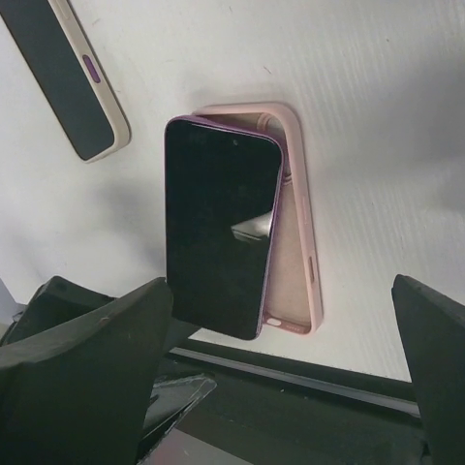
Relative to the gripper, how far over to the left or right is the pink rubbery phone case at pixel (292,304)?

0.2 inches to the right.

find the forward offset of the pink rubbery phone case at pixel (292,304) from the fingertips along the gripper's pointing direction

Around 1.9 inches.

